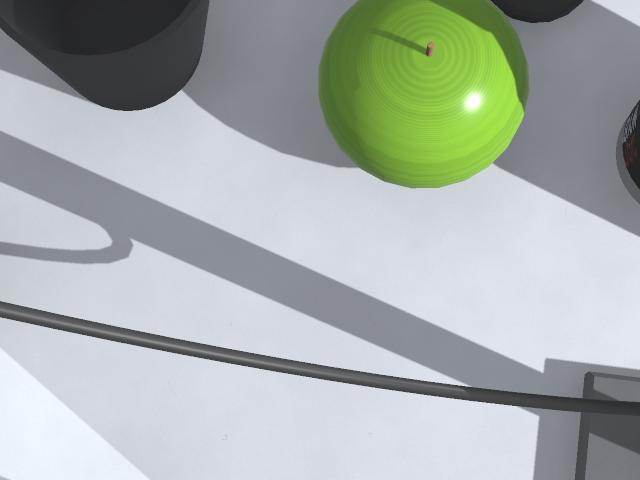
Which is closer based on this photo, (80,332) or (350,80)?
(80,332)

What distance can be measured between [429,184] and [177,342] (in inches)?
6.41

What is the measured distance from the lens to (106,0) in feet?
2.170

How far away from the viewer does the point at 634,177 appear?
24.80 inches

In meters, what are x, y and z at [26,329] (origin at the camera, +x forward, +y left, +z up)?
(0.639, 0.120, -0.036)

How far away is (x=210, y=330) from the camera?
0.638 m

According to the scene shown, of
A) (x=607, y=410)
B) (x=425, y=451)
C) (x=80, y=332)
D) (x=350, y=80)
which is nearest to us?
(x=80, y=332)

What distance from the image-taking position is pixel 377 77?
0.583m

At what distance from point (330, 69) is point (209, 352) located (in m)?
0.156

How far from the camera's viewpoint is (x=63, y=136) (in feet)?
2.147

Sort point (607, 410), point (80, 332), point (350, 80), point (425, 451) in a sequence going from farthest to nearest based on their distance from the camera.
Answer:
point (425, 451) > point (350, 80) > point (607, 410) > point (80, 332)

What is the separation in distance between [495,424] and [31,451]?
187 millimetres

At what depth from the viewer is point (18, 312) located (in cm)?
45.0

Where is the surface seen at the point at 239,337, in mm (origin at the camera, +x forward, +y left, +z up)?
(638, 33, -40)

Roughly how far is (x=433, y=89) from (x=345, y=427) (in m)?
0.144

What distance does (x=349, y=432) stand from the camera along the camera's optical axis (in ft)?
2.067

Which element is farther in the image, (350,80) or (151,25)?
(151,25)

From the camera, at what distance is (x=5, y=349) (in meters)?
0.637

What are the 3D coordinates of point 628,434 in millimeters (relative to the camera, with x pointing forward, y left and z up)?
(614, -121, -76)

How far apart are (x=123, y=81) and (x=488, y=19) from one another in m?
0.140

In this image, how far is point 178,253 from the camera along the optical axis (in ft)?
2.114

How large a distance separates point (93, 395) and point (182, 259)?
66mm

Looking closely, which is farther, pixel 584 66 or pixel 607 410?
pixel 584 66
